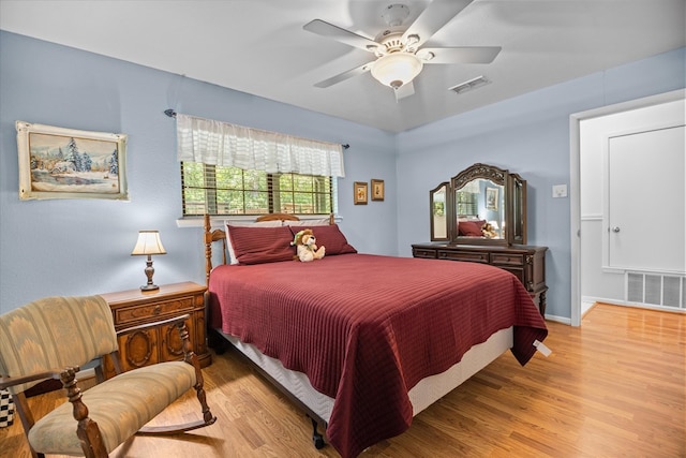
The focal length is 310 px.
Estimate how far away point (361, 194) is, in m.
4.426
